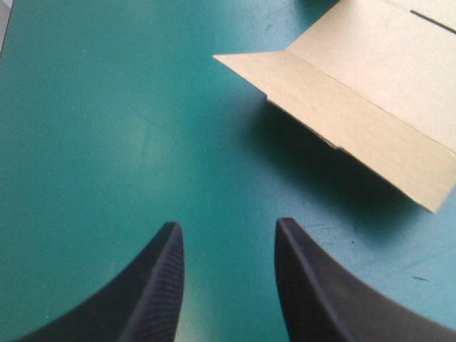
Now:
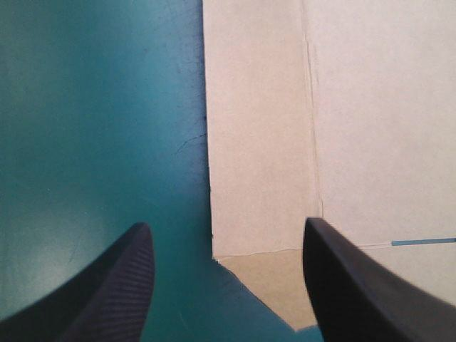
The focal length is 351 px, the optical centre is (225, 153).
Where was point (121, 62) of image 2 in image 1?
[248, 35]
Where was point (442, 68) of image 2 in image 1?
out of view
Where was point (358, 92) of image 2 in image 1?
out of view
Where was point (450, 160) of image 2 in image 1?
out of view
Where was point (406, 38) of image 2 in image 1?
out of view
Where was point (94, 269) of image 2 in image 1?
on the gripper
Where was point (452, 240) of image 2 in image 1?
out of view
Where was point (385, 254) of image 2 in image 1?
out of view
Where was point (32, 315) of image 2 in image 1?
on the gripper
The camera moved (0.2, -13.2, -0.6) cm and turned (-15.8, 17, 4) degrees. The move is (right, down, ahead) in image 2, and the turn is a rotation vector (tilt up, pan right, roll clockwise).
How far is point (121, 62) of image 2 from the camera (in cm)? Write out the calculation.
In image 1: (248, 35)
Lens distortion: small
Without the rotation = (248, 35) rotated by (15.8, -17, -4) degrees = (123, -91)
Parallax in y = -91 - 62 = -153 px
Pixels from centre = -91 - 153 = -244 px
Depth = (focal length * move down - pixels from centre * move ahead) / parallax = (351 * (-13.2) - (-244) * (-0.6)) / (-153) = (-4633.2 - 146.4) / (-153) = -4779.6 / (-153) = 31.2 cm
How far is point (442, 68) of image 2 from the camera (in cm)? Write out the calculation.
In image 1: out of view, so can't triangulate
Depth ≈ 32.6 cm
